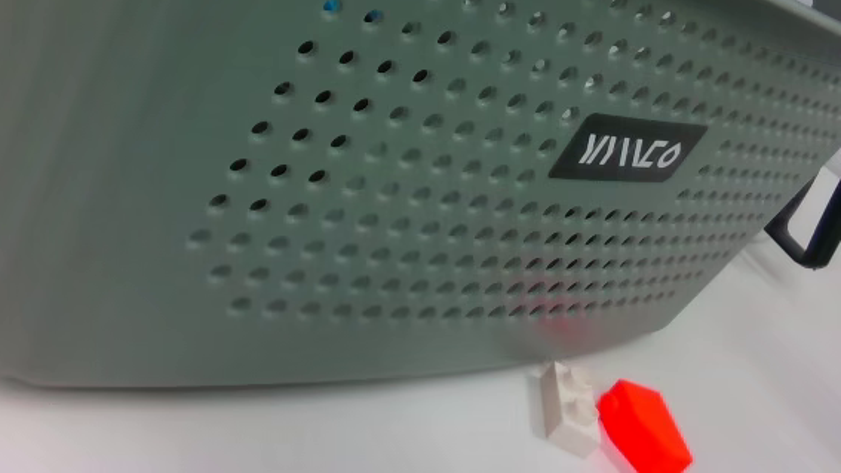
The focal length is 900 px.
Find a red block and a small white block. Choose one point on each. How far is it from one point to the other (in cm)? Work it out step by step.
Red block: at (642, 427), depth ≈ 31.6 cm
Small white block: at (568, 411), depth ≈ 30.7 cm
Difference across the image ≈ 2.9 cm
Depth difference = 31.6 - 30.7 = 0.9 cm
Straight-line distance = √(difference across the image² + depth difference²) = √(2.9² + 0.9²) = 3.0 cm
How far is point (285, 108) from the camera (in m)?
0.18
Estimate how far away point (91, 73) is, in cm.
16.3
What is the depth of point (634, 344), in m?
0.39
